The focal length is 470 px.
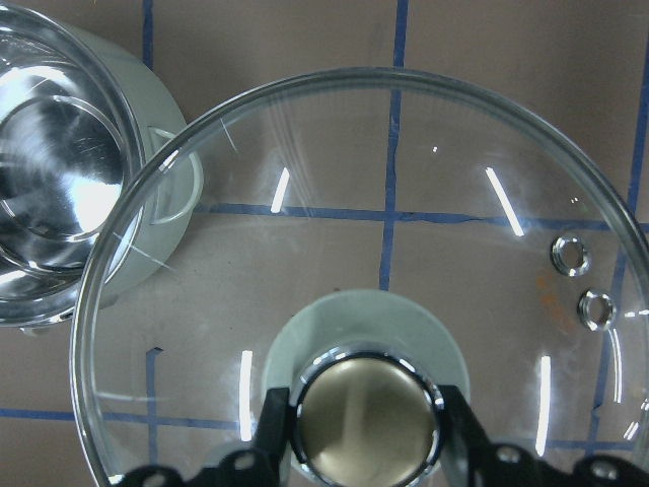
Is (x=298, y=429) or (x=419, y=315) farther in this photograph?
(x=419, y=315)

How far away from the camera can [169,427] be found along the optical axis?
0.516 meters

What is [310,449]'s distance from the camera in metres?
0.136

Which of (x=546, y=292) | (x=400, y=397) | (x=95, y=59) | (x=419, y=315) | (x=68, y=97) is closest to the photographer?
(x=400, y=397)

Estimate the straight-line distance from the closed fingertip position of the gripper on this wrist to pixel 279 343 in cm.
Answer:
3.7

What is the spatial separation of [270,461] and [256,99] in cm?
13.8

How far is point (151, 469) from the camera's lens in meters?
0.105

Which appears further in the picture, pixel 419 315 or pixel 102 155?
pixel 102 155

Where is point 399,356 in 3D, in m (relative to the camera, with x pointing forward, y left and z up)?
(0.142, -0.022, -0.034)

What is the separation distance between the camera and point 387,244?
1.561 ft

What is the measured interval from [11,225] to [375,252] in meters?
0.348

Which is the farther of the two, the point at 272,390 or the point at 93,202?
the point at 93,202

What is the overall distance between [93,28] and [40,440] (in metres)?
0.446

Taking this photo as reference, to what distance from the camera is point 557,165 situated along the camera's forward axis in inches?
7.58

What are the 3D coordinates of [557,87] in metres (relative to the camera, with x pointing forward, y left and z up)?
(0.446, -0.218, 0.147)

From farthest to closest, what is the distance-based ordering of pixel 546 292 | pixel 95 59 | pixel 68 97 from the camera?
pixel 546 292 → pixel 68 97 → pixel 95 59

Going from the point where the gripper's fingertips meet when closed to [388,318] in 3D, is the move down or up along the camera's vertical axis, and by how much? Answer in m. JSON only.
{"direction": "up", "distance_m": 0.032}

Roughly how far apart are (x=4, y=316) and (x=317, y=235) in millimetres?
277

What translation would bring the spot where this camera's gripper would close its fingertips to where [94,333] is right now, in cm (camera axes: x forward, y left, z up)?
(4.3, 11.2, 1.9)

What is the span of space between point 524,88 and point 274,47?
9.49 inches

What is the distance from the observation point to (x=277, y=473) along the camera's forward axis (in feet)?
0.386

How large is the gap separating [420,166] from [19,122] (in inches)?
14.71

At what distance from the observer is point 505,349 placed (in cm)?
48.8

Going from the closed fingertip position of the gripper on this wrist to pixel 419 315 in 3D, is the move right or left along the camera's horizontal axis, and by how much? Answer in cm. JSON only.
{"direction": "right", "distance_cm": 2.0}

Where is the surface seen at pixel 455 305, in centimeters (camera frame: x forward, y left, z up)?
(48.3, -13.2, -6.4)

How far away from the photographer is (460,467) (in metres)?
0.126

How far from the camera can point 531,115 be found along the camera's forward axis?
187mm
